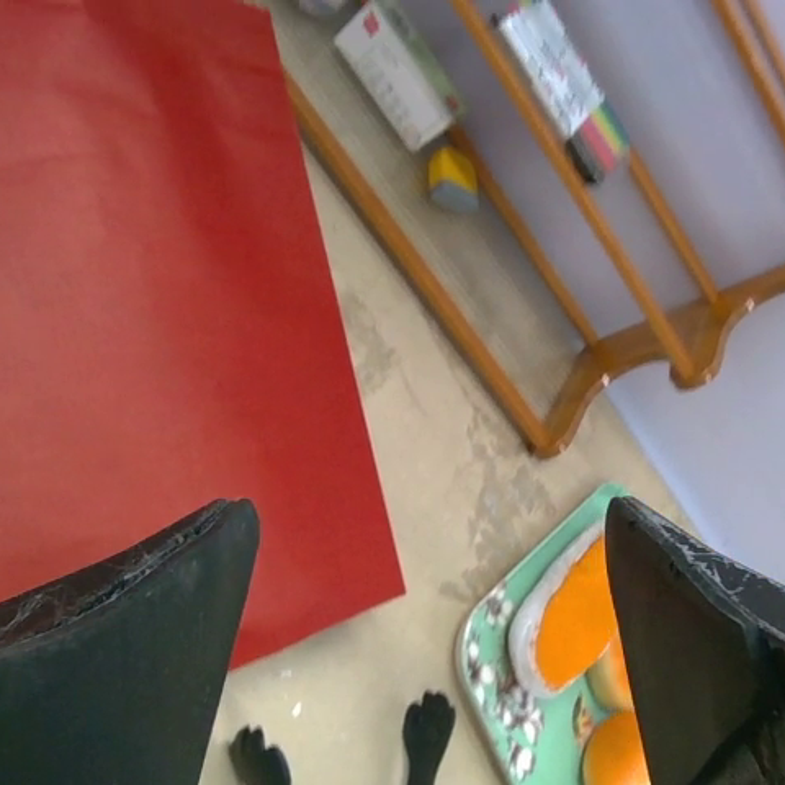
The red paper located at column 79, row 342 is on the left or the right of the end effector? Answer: For the red paper located at column 79, row 342, it's left.
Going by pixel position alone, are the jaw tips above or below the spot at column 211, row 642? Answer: In the 2D image, the jaw tips are above the spot at column 211, row 642.
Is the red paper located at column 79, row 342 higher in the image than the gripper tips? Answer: Yes.
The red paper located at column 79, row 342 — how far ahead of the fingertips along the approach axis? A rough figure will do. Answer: Close to 16 centimetres.
